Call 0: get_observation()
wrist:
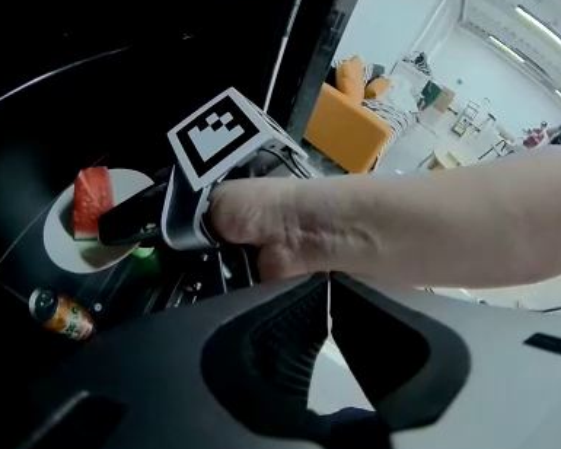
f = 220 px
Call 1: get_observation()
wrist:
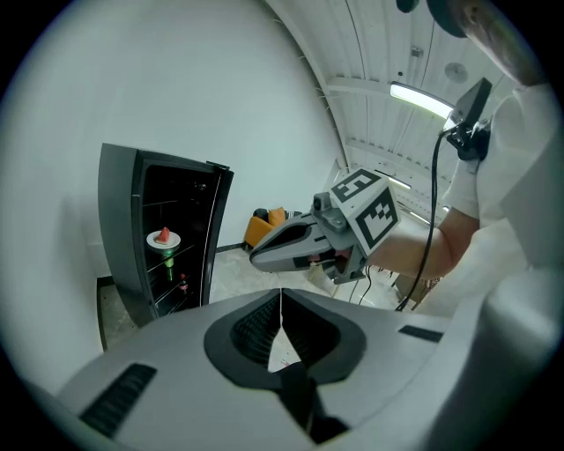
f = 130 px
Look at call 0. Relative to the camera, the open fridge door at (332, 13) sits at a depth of 137 millimeters.
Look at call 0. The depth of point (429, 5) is 1396 millimeters.
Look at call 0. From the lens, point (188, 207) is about 144 millimeters away.
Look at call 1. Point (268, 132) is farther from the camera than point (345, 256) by 1103 millimeters.
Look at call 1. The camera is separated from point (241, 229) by 1669 millimeters.
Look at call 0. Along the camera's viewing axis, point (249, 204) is 145 millimeters out.
